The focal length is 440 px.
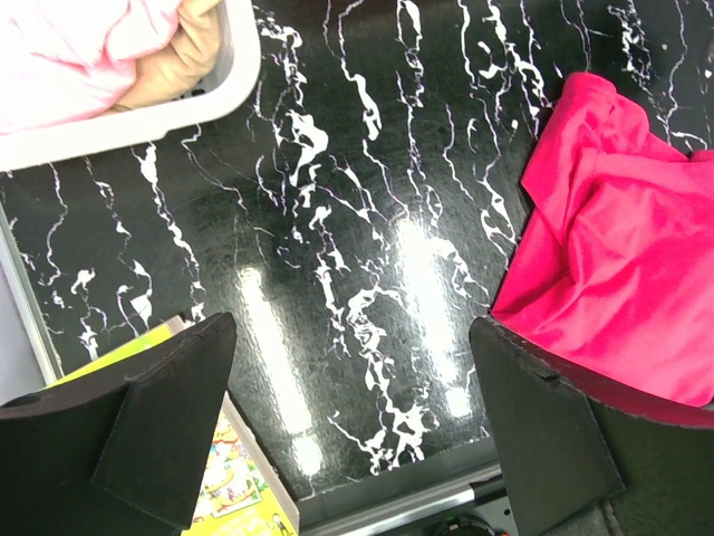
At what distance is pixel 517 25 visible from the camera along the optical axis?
1.185 ft

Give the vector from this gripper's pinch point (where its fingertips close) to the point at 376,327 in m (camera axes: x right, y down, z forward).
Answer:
(0.017, 0.027, 0.217)

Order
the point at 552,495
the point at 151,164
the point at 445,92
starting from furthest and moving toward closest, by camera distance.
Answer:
the point at 445,92, the point at 151,164, the point at 552,495

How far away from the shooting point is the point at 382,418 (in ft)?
1.222

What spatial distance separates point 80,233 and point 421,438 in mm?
323

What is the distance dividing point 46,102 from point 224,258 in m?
0.153

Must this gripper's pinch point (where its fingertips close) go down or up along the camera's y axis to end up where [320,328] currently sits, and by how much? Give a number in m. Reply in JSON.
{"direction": "down", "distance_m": 0.028}

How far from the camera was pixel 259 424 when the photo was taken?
0.360m

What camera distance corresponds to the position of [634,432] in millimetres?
63

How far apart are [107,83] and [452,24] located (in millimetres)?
264

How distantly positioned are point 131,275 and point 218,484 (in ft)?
0.573

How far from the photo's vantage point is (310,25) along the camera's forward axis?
1.118 ft

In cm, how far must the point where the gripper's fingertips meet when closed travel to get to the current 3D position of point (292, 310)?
21.3

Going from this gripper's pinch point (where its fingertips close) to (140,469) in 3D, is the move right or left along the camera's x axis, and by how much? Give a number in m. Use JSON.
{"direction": "left", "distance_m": 0.041}

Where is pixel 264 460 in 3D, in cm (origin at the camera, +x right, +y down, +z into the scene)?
(-7.7, 15.5, 35.7)

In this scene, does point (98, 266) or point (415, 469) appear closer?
point (98, 266)

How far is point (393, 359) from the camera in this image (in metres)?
0.370

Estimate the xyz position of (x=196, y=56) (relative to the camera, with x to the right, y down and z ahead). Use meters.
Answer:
(-0.101, -0.134, 0.269)

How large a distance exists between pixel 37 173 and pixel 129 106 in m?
0.097

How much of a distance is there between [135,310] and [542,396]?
32.7 cm

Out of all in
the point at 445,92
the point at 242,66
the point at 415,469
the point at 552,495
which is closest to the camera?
the point at 552,495

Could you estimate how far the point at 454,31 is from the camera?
35.5 centimetres

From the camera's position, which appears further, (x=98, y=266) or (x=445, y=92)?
(x=445, y=92)

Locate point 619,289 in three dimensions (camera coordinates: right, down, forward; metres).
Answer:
(0.217, 0.015, 0.359)

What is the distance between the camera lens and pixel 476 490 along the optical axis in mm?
389

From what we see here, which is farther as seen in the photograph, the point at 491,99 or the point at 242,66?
the point at 491,99

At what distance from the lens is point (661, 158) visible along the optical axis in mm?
376
